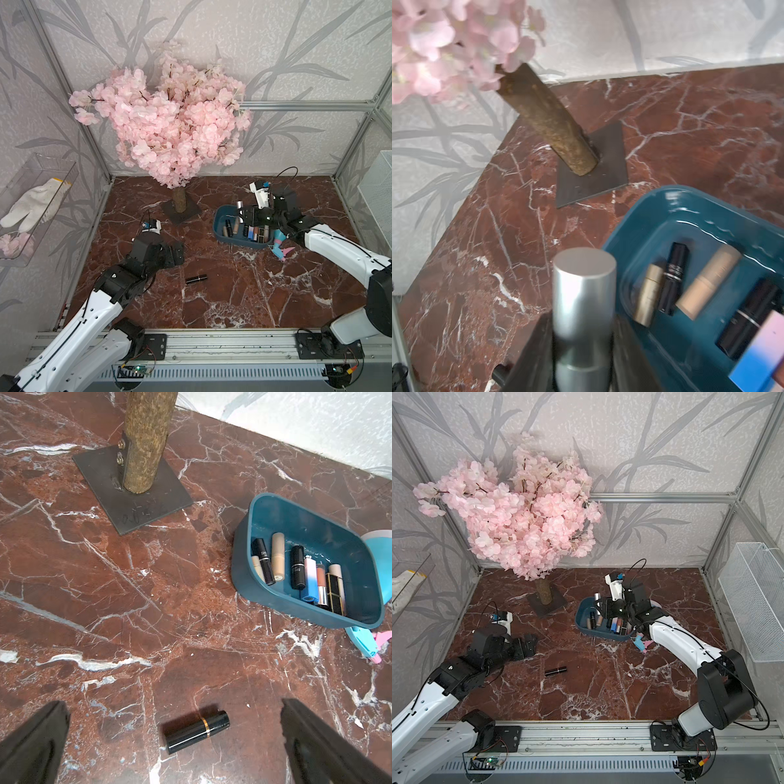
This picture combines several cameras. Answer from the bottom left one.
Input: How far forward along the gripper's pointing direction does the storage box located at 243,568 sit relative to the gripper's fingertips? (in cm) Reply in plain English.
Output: To be level with the storage box located at 243,568, the gripper must still advance 21.9 cm.
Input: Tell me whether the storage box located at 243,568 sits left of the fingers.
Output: No
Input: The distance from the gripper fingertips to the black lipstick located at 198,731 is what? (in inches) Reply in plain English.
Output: The black lipstick located at 198,731 sits 7.2 in from the gripper's fingertips.
